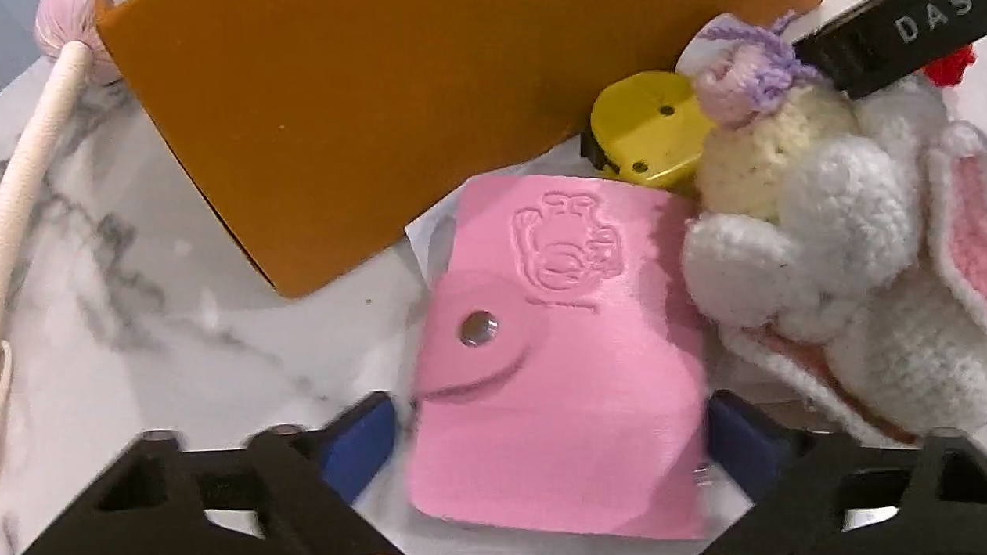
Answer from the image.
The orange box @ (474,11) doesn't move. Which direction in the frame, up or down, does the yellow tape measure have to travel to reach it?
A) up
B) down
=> A
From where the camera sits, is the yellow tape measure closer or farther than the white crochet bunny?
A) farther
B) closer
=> A
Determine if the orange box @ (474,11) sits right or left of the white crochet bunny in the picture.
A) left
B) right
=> A
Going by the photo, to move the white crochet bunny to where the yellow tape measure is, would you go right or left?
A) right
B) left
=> B
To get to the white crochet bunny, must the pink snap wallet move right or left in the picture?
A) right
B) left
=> A
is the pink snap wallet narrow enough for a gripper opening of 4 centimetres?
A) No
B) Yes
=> A
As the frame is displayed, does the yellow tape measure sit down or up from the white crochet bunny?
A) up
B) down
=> A
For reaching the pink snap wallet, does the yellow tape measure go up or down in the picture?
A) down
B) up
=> A
